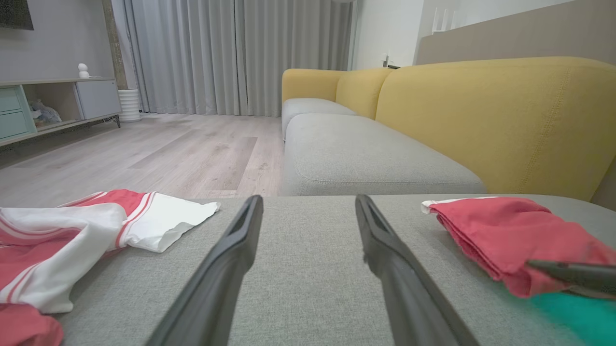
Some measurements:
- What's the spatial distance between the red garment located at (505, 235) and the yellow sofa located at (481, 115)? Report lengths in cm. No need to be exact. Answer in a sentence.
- The estimated distance from the yellow sofa located at (481, 115) to the red garment located at (505, 235) is 68 cm.
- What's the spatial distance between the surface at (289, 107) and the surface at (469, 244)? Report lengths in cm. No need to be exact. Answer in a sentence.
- The estimated distance from the surface at (469, 244) to the surface at (289, 107) is 194 cm.
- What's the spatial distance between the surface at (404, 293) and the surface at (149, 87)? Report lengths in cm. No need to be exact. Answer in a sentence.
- The estimated distance from the surface at (149, 87) to the surface at (404, 293) is 413 cm.
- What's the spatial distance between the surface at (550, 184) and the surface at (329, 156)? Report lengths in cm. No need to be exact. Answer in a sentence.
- The estimated distance from the surface at (329, 156) to the surface at (550, 184) is 61 cm.
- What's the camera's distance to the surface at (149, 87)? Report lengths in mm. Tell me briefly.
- The surface at (149, 87) is at a depth of 3303 mm.
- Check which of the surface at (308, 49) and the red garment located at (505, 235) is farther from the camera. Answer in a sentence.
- Of the surface at (308, 49) and the red garment located at (505, 235), the more remote from the camera is the surface at (308, 49).
